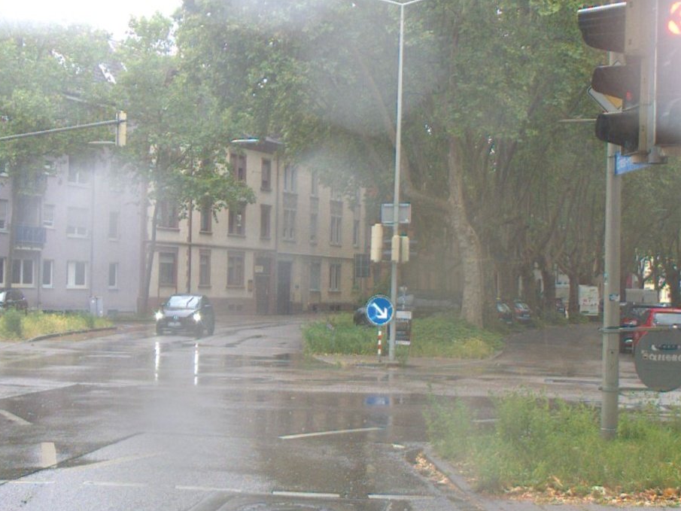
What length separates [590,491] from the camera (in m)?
9.31

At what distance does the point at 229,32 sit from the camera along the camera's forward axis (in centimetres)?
3500

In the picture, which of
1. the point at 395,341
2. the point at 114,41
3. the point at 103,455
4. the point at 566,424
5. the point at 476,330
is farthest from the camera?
the point at 114,41

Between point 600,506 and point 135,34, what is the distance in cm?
5914

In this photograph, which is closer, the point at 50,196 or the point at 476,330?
the point at 476,330

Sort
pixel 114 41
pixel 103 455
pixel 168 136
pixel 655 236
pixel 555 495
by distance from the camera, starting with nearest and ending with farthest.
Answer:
1. pixel 655 236
2. pixel 555 495
3. pixel 103 455
4. pixel 114 41
5. pixel 168 136

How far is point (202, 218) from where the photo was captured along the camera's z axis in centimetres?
7824

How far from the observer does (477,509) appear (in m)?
8.74

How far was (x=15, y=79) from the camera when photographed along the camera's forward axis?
177 feet

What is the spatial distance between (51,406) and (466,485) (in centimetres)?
2111

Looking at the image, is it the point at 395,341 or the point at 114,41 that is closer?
the point at 395,341

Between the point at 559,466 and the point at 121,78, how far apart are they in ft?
190

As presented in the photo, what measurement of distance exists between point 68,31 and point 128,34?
1098cm

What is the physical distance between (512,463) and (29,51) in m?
46.3

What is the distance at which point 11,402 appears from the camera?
29.3 meters

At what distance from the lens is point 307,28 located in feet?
111

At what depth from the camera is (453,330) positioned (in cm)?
3572

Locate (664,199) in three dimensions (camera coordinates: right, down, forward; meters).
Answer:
(1.91, -0.31, 7.40)

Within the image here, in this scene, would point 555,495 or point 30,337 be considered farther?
point 30,337

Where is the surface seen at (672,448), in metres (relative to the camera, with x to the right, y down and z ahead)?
(2.83, 1.58, 10.66)

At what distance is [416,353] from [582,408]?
66.4ft

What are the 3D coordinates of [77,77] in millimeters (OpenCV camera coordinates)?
(-11934, -7709, 54552)

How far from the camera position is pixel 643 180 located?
7386 mm
